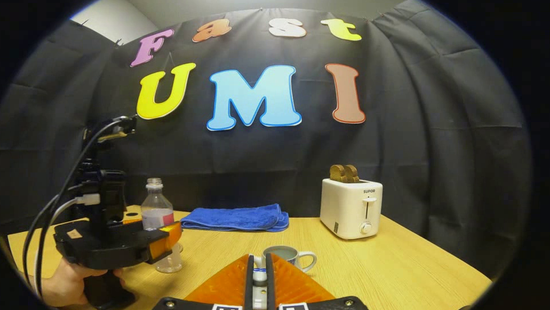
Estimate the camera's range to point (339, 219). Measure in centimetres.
41.5 cm
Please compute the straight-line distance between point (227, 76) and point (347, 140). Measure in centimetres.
54.0 cm
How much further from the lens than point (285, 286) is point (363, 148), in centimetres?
57.2 cm
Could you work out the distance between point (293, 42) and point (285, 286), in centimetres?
91.6 cm
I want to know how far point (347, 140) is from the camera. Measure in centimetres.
64.7 cm
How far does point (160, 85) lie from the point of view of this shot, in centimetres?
65.9 cm
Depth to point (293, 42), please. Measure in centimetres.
69.0 cm
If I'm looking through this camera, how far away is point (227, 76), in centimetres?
66.3 cm
